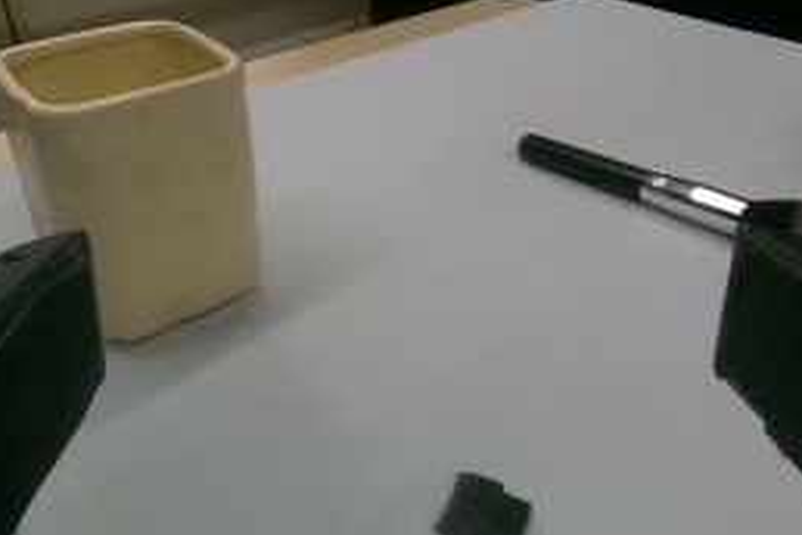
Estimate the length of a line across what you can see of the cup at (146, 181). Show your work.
Physical size ≈ 13.1 cm
Endpoints: (105, 28), (185, 323)
Size in pixels = √((185 - 105)² + (323 - 28)²) = 306 px
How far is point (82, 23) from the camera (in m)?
1.497
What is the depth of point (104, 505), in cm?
22.1
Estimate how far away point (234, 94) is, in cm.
25.5
